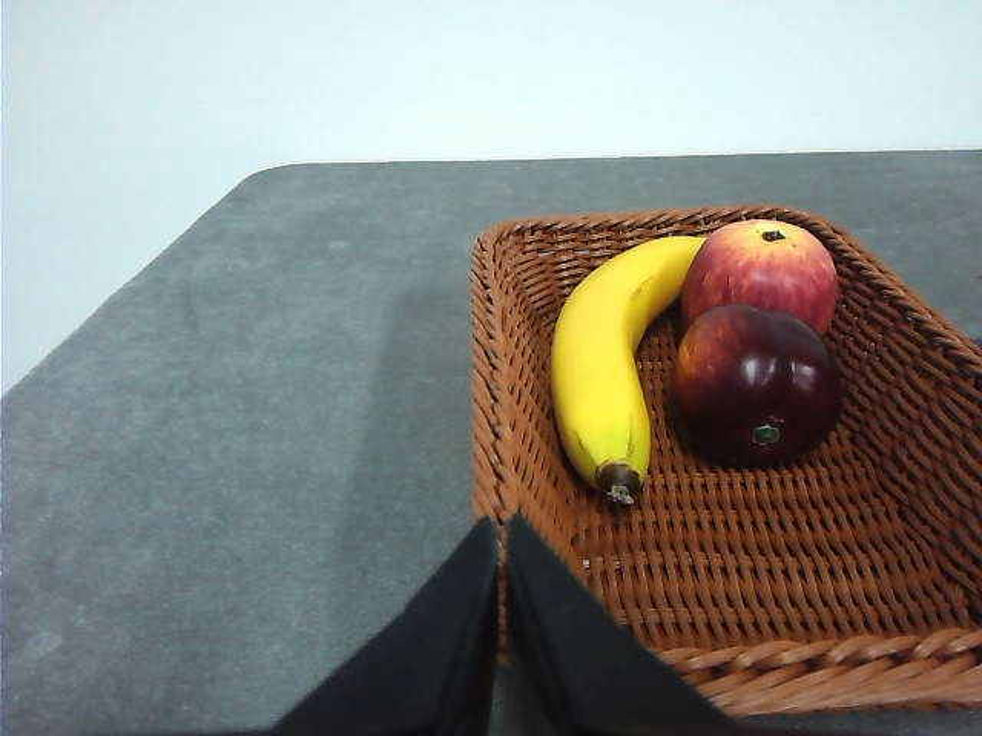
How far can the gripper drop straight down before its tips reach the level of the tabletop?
0.114 m
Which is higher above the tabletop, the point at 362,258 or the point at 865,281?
the point at 865,281
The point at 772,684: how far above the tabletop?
0.054 m
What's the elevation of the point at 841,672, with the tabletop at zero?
0.055 m
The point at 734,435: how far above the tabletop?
0.028 m
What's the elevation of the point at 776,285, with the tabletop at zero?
0.065 m
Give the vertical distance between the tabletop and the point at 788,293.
0.062 m
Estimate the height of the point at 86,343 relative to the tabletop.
0.000 m
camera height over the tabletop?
0.206 m
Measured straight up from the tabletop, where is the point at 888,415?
0.024 m
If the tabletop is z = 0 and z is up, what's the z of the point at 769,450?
0.021 m
